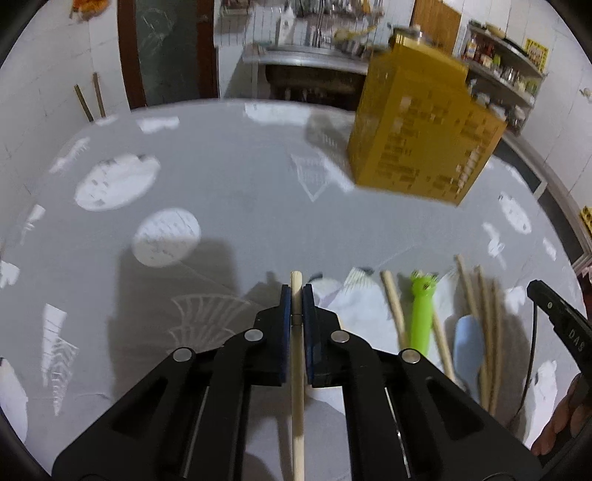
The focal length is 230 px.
Tell me how far into the scene the wooden stick at (x=297, y=389) sits, measured from the camera. I need it in centimeters.
Answer: 9.4 centimeters
Which has more distance from the camera: the surface at (x=184, y=232) or the table at (x=229, y=185)?
Answer: The table at (x=229, y=185)
Checking: how far is the surface at (x=241, y=199) from my camera right now (centimeters)?
Answer: 19.6 centimeters
Could you check if the surface at (x=420, y=170) is closer to the camera than 9 centimeters? Return a boolean.
Answer: False
Can you tell how far the surface at (x=147, y=315) is from the camera (centimeters)?
Answer: 12.6 centimeters
What's the camera depth reading for the surface at (x=348, y=244) (centimeters)?
Answer: 18.2 centimeters
Which is the far one, the surface at (x=145, y=304) or the surface at (x=156, y=90)?
Answer: The surface at (x=156, y=90)
How much is the distance from the surface at (x=184, y=232) to the surface at (x=156, y=90) (centimeters)?
Answer: 153.2 centimeters
